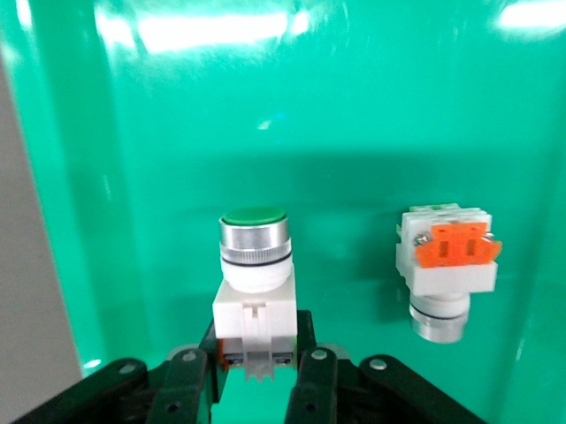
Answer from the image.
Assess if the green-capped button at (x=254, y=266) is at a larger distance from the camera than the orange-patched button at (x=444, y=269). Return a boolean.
false
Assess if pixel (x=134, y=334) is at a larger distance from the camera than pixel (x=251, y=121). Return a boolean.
true
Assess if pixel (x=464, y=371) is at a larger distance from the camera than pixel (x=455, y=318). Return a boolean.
true
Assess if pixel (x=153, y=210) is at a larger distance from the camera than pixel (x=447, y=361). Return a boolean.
false
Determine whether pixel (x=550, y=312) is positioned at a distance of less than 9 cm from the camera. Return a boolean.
false
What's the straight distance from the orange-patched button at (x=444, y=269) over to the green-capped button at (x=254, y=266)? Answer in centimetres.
~8.5 cm
